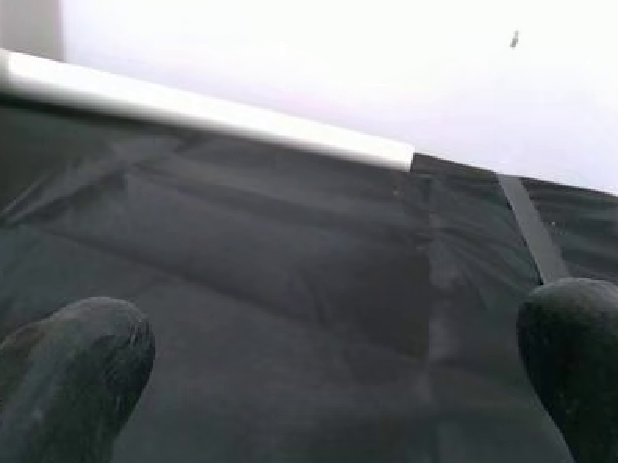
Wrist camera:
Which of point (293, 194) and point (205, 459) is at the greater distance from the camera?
point (293, 194)
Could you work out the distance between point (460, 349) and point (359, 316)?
0.048 m
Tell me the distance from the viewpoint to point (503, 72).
0.518 m
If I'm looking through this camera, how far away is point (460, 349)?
0.285 m
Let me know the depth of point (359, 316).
0.299 m
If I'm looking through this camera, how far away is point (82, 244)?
0.322 m
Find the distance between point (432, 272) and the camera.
0.361 m
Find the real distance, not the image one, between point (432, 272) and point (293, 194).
0.125 m
